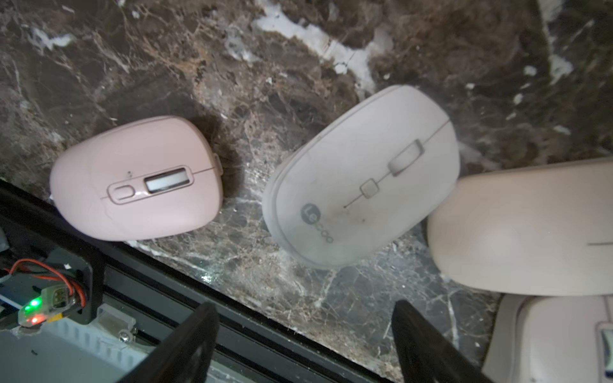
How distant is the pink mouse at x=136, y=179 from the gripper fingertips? Approximately 4 inches.
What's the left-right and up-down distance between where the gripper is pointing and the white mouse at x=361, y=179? 1 inch to the right and 2 inches up, roughly.
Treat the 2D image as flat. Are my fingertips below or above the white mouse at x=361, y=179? The fingertips appear below the white mouse at x=361, y=179 in the 2D image.
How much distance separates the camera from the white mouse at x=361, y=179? The white mouse at x=361, y=179 sits about 4 inches away.
